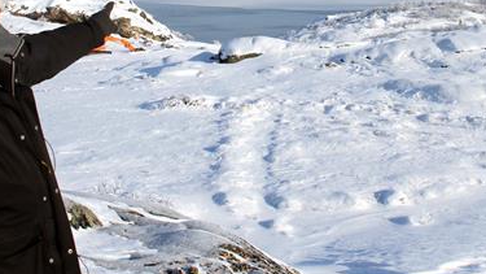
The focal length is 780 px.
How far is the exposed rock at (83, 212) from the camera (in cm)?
616.8
